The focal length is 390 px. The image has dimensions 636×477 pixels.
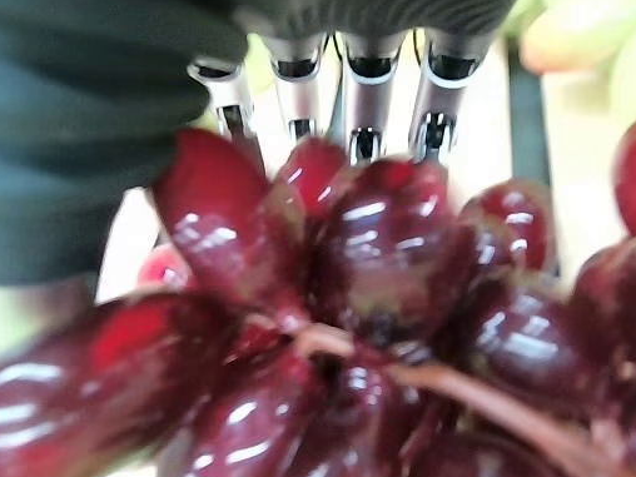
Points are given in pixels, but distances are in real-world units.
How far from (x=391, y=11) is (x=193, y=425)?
7.7 cm

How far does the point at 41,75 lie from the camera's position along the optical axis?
0.042 metres

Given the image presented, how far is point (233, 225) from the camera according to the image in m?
0.064

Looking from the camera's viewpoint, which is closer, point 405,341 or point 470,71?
point 405,341

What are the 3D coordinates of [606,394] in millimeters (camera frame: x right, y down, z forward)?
(44, 24, 61)

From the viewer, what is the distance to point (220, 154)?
0.218ft

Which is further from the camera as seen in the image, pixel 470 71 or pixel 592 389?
pixel 470 71

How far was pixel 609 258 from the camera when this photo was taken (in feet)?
0.238

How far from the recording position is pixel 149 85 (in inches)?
1.99

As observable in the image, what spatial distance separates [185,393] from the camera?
0.063m

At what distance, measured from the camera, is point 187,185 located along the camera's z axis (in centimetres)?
6.4

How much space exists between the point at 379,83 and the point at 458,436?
93mm

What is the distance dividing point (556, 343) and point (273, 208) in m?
0.051

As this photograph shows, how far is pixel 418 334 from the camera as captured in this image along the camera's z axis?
0.071 m

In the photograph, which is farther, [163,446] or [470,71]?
[470,71]

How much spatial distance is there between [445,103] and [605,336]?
0.073 meters

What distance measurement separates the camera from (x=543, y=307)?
0.222ft

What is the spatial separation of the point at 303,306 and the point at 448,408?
0.098ft

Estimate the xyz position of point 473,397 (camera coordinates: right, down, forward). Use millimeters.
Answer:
(26, 26, 66)

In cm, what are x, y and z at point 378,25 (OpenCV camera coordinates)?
(1.1, -3.9, 7.3)

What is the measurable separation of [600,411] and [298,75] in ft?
0.356
